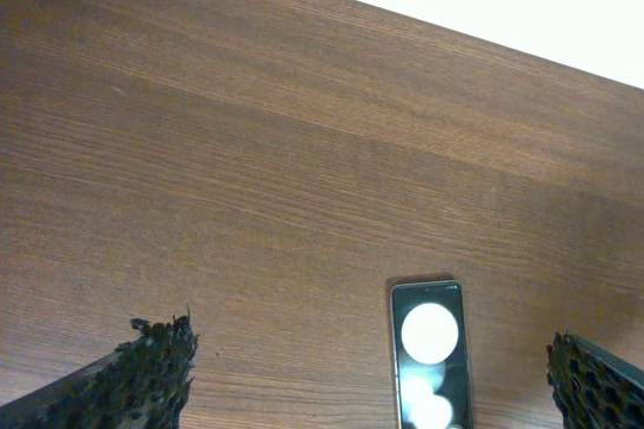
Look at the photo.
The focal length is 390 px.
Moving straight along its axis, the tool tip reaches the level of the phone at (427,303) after 228mm.
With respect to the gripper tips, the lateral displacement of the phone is 47mm to the right.
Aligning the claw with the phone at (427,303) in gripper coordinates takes 47mm to the right and 169mm down.
